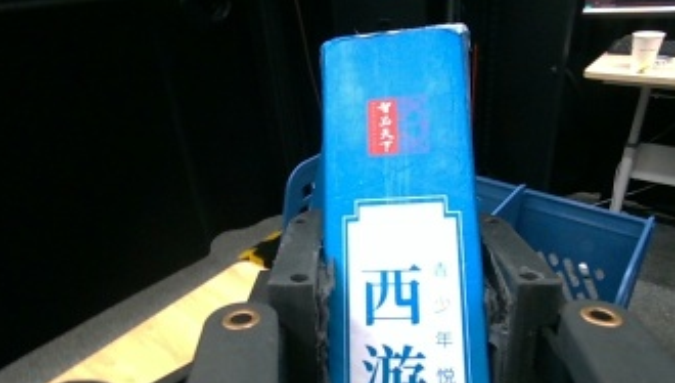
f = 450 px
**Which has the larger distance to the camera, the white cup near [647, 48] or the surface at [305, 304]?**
The white cup near [647, 48].

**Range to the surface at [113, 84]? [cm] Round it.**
129 centimetres.

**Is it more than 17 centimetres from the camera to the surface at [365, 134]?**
No.

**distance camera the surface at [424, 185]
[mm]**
87 millimetres.

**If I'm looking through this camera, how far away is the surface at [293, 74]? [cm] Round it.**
156 centimetres.

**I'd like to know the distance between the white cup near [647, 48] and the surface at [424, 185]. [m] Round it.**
1.45 metres.

